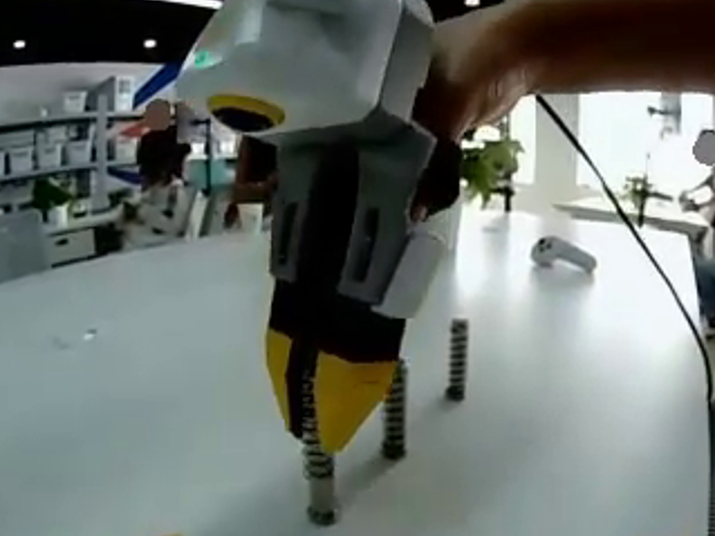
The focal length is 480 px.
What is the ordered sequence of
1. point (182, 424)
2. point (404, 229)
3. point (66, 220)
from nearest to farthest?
point (404, 229)
point (182, 424)
point (66, 220)

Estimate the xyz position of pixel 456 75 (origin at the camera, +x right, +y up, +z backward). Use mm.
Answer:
(37, 78, -177)

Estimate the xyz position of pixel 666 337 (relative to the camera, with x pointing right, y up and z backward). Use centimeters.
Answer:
(34.4, -7.0, -44.5)

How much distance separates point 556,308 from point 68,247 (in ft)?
8.448

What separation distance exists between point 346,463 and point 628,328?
39.1 cm

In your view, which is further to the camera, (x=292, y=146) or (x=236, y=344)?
(x=236, y=344)

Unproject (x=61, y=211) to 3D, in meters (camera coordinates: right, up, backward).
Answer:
(-2.137, 0.464, -2.929)

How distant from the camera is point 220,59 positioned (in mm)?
132

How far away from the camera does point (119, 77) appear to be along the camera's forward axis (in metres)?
4.282

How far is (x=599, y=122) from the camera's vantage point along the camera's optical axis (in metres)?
4.164

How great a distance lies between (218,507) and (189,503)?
0.017 m

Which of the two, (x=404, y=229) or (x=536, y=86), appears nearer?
(x=404, y=229)

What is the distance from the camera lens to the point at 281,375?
202mm

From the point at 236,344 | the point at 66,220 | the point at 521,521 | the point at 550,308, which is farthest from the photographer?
the point at 66,220

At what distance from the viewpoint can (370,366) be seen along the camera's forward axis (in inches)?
6.78

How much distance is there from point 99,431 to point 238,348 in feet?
0.581

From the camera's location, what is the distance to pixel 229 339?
1.553 ft

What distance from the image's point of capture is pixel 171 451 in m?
0.266

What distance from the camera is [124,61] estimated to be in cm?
419.5

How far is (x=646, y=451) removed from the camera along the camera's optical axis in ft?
0.789

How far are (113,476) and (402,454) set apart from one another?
0.579ft

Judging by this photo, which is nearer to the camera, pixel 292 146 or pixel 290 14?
pixel 290 14

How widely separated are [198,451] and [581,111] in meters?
5.041
